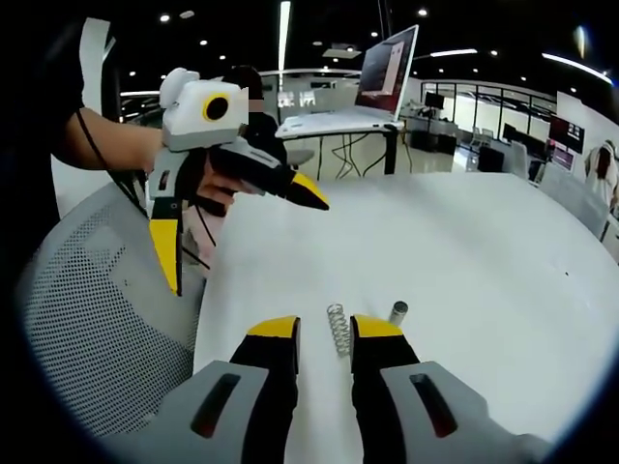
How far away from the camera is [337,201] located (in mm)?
406

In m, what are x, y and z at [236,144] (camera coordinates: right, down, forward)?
(-0.077, -0.079, 0.171)

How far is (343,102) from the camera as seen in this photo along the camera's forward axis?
15.800 feet

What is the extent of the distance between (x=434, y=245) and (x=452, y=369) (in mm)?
194

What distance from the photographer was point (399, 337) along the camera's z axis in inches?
3.04

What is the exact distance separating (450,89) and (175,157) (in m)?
6.659

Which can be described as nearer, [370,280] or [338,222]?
[370,280]

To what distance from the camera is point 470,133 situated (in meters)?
3.822

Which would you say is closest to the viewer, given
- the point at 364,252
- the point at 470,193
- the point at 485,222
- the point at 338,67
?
the point at 364,252

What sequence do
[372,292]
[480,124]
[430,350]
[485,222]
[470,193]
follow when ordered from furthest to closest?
[480,124], [470,193], [485,222], [372,292], [430,350]

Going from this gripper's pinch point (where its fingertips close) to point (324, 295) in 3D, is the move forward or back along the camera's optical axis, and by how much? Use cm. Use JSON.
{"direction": "forward", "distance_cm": 9.1}

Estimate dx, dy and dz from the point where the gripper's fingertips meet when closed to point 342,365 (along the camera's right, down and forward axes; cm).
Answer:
(1.7, 5.7, 2.1)

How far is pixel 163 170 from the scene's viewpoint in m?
0.115

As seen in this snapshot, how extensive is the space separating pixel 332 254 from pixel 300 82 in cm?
586.7

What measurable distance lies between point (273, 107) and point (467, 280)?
5834 mm

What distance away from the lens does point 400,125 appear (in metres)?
0.361

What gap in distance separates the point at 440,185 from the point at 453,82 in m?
6.217

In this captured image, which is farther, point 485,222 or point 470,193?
point 470,193

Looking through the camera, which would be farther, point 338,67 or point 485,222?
point 338,67

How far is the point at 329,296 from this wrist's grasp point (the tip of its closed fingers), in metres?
0.091

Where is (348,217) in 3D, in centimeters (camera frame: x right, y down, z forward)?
(5.3, -1.9, 35.4)

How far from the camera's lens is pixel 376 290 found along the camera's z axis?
21.7 cm

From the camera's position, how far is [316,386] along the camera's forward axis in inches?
5.17

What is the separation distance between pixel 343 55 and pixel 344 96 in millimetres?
1245

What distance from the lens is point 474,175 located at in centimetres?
58.7

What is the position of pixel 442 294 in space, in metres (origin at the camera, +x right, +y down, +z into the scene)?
(0.146, 0.078, 0.200)

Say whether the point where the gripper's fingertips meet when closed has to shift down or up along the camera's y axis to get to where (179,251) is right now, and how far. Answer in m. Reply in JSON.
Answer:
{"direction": "up", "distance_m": 0.047}
